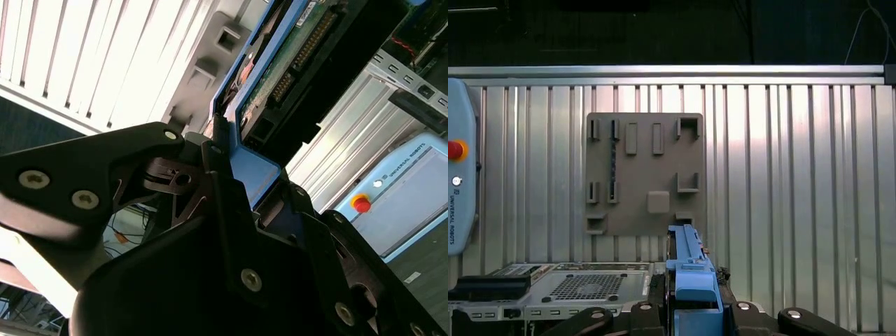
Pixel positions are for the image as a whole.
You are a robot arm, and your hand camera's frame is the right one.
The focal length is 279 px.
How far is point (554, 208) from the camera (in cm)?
49.2
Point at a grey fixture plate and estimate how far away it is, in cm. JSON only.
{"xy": [644, 175], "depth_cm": 48.9}
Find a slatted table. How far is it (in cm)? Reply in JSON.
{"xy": [798, 175], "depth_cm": 50.2}
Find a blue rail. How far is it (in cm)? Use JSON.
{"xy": [689, 269], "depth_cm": 14.4}
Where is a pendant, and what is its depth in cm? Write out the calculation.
Pixel: (459, 189)
Edges: (462, 81), (462, 252)
Span in pixels = 252 − 81 = 171 px
True span ≈ 28.4 cm
Distance from the camera = focal length × true span ÷ span in pixels = 279 × 28.4 ÷ 171 = 46.3 cm
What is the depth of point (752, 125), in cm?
50.4
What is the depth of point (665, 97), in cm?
50.3
